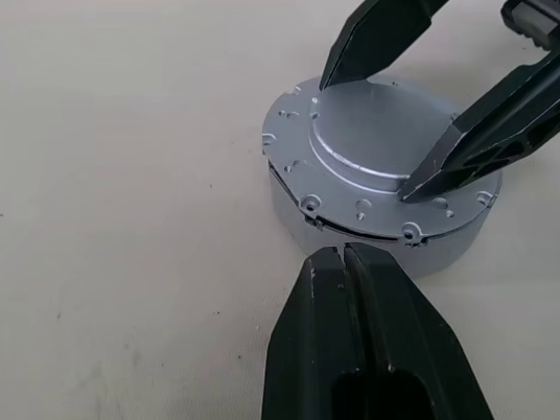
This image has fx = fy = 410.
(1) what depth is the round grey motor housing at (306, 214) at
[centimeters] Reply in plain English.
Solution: In this image, the depth of the round grey motor housing at (306, 214) is roughly 12.8 centimeters.
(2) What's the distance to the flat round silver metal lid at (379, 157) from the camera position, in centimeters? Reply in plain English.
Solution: The camera is separated from the flat round silver metal lid at (379, 157) by 13.6 centimeters.
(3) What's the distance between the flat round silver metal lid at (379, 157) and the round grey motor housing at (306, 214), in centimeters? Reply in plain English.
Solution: Going straight from the flat round silver metal lid at (379, 157) to the round grey motor housing at (306, 214) covers 3.2 centimeters.
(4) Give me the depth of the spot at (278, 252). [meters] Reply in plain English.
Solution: The estimated depth of the spot at (278, 252) from the camera is 0.150 meters.
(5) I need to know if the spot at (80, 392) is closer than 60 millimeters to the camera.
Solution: no
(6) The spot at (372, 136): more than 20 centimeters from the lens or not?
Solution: no
